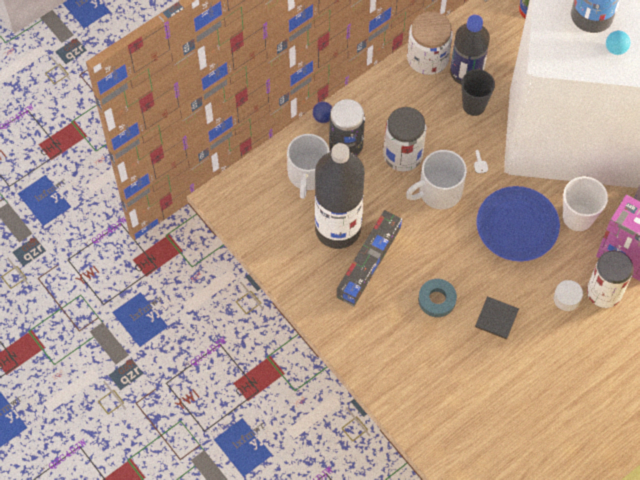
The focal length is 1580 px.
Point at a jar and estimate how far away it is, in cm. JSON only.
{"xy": [429, 43], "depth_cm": 303.9}
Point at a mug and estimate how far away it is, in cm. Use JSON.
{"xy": [305, 160], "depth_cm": 305.5}
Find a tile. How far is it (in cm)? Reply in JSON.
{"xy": [497, 317], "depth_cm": 291.4}
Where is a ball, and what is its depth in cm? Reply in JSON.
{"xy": [322, 112], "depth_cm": 305.8}
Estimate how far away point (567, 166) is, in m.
2.991
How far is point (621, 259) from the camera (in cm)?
284.0
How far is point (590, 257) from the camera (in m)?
2.975
